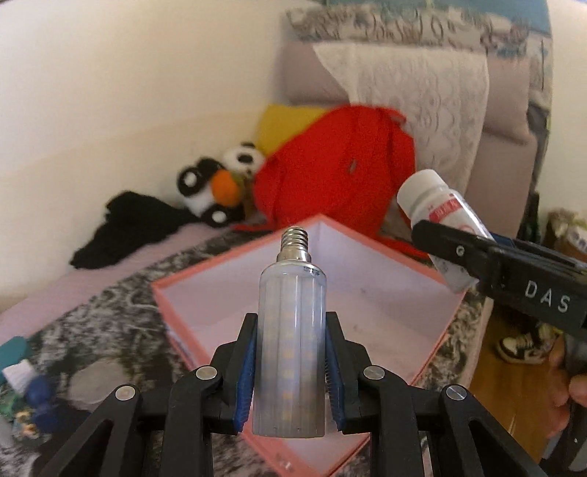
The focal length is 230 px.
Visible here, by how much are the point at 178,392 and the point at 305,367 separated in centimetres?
5.4

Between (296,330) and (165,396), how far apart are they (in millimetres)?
61

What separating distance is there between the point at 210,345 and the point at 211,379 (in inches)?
12.75

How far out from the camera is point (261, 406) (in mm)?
86

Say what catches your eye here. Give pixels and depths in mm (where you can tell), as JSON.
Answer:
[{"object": "panda plush", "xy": [220, 187]}, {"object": "open pink box", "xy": [382, 294]}, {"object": "frosted LED corn bulb", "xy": [292, 341], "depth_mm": 97}, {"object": "shoe", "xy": [521, 345]}, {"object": "red bag", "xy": [338, 169]}]

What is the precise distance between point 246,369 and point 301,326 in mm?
32

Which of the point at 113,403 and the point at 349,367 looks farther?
the point at 349,367

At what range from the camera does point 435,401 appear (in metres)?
0.055

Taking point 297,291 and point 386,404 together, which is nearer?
point 386,404

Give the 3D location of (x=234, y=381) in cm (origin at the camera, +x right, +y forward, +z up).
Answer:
(-1.8, 6.8, -4.5)

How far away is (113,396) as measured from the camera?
50 millimetres

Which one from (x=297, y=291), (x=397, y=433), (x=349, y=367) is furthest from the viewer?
(x=297, y=291)

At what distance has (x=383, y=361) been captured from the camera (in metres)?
0.336

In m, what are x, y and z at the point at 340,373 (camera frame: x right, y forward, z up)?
(0.019, 0.074, -0.045)

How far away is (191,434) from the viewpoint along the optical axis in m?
0.043

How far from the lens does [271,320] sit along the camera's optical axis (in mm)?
104

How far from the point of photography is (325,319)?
0.358ft

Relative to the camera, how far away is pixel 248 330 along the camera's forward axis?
0.101 m
